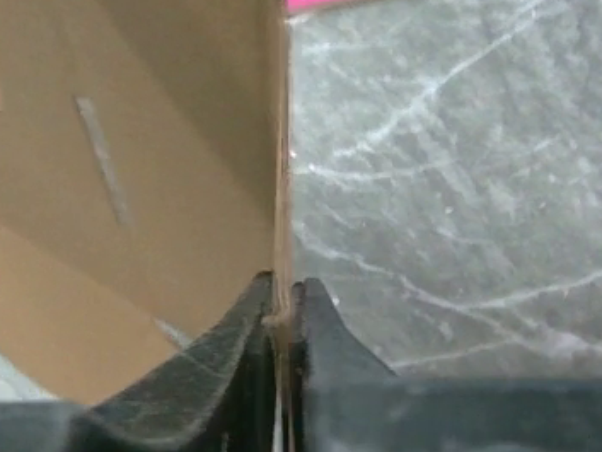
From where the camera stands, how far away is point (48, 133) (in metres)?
0.253

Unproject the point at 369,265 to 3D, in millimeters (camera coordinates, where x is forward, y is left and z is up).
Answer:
(330, -34, -19)

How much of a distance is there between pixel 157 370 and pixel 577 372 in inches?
10.26

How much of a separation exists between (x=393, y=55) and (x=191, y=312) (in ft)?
0.616

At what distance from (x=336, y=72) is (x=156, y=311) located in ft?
0.548

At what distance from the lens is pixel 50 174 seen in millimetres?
274

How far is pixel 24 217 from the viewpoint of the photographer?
307 mm

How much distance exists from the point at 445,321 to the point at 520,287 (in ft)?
0.133

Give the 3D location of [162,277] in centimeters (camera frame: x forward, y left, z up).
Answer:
(28.7, 5.9, -2.2)

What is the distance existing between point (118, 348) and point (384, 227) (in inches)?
5.51

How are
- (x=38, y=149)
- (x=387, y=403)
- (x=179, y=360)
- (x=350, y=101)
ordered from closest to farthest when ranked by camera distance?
(x=387, y=403) < (x=179, y=360) < (x=38, y=149) < (x=350, y=101)

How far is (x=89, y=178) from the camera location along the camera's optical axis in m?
0.262

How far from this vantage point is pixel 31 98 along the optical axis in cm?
24.2

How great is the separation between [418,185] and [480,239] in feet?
0.138

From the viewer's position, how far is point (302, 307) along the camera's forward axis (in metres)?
0.121

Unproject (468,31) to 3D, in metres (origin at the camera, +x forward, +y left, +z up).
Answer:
(0.381, -0.096, 0.112)

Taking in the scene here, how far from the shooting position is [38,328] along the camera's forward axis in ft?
1.046

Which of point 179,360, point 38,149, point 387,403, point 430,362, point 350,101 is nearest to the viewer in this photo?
point 387,403

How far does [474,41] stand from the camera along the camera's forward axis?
378mm

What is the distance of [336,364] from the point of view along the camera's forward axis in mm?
93

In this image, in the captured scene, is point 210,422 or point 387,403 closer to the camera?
point 387,403

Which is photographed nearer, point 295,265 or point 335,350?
point 335,350
